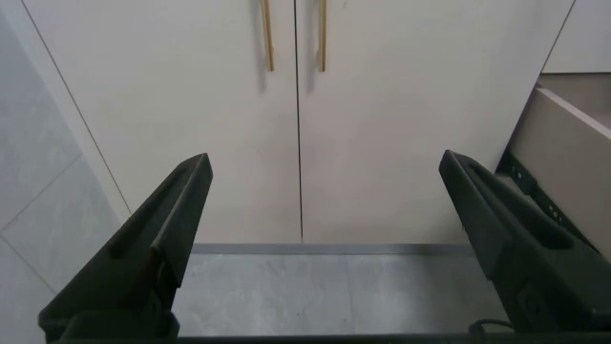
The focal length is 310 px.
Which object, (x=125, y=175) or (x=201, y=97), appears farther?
(x=125, y=175)

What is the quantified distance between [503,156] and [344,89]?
37.7 centimetres

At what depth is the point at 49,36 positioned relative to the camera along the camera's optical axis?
469mm

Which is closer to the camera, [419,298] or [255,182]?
[255,182]

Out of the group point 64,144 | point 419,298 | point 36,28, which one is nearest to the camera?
point 36,28

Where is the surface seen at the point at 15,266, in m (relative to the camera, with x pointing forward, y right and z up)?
(0.479, -0.452, -0.141)

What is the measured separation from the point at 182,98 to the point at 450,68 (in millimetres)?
455

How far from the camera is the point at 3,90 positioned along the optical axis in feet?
1.491

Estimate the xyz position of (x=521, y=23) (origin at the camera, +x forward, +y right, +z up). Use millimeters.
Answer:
(453, 332, 231)

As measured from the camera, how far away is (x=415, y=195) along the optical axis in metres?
0.691

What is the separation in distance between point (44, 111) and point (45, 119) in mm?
15

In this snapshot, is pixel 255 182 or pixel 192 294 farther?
pixel 192 294

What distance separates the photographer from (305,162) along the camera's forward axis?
2.065ft

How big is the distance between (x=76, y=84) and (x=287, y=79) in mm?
360

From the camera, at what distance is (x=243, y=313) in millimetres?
777

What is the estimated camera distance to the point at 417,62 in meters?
0.494

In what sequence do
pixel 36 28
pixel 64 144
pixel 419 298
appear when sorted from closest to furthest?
1. pixel 36 28
2. pixel 64 144
3. pixel 419 298

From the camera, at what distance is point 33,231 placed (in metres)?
0.507

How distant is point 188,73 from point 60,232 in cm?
38.3

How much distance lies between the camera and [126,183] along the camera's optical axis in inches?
26.11

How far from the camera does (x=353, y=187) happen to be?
0.676 m

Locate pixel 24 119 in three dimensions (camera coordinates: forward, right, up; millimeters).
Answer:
(487, -446, 91)

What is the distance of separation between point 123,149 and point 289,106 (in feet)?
1.124
